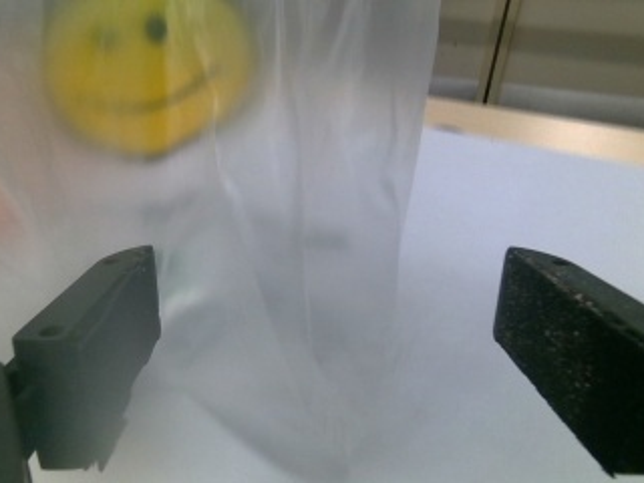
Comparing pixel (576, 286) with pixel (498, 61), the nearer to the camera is pixel (576, 286).
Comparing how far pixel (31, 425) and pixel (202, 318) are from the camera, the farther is pixel (202, 318).
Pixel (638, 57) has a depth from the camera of 128.3 centimeters.
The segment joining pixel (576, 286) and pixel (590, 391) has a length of 1.7 centimeters.
